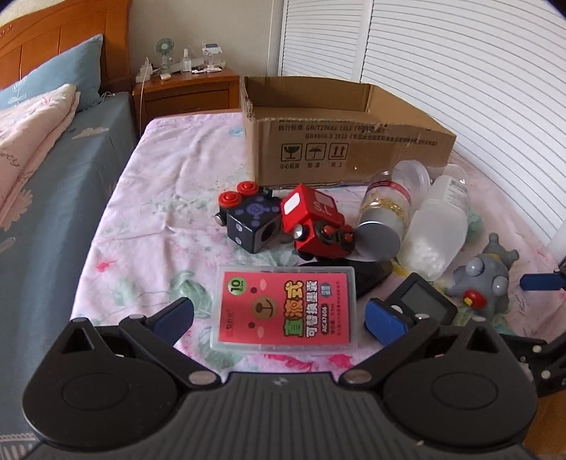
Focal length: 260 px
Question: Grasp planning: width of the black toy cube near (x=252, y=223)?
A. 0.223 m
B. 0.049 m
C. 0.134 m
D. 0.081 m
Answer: B

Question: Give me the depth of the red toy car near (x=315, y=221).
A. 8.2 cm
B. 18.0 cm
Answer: B

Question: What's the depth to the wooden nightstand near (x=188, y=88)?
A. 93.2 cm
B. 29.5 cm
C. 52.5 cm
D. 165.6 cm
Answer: A

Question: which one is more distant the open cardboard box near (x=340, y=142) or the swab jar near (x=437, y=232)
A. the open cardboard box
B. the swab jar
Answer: A

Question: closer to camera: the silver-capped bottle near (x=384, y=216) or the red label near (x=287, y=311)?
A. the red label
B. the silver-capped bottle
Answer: A

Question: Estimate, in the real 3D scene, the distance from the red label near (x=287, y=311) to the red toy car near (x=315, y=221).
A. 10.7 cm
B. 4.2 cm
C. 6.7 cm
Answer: C

